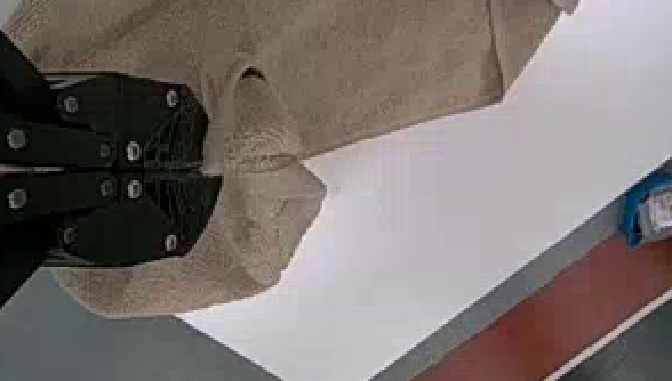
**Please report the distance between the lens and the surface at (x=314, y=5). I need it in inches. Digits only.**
12.2

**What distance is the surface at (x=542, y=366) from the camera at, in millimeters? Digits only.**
2572

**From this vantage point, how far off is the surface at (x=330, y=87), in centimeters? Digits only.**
35.3

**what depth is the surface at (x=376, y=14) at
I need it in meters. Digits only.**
0.332

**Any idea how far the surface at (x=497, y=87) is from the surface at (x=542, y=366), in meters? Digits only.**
2.597

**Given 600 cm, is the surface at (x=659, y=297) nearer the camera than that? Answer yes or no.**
yes

